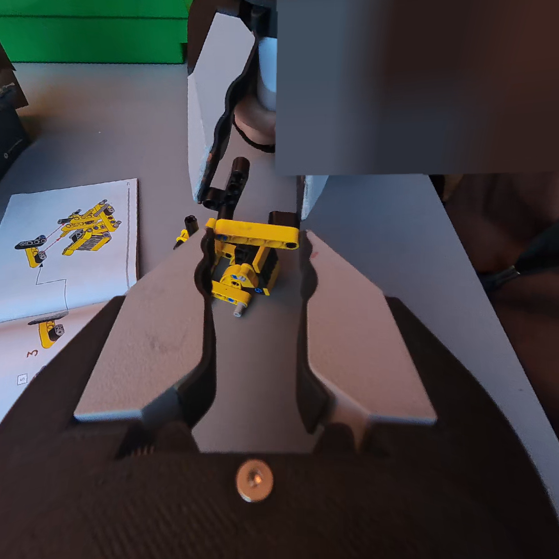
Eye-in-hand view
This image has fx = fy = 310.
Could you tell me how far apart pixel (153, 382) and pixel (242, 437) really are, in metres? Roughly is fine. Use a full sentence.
In the real scene, pixel (153, 382) and pixel (242, 437) are separated by 0.12m, point to point.

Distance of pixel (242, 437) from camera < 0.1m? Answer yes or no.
No.

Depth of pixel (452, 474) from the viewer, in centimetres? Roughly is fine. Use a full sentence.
The camera sees pixel (452, 474) at a depth of 6cm.

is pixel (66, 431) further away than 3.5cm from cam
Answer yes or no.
Yes.

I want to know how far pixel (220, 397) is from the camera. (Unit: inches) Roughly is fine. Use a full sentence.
Pixel (220, 397) has a depth from the camera of 7in.

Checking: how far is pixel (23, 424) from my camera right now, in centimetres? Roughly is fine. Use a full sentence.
In camera coordinates, pixel (23, 424) has a depth of 6cm.

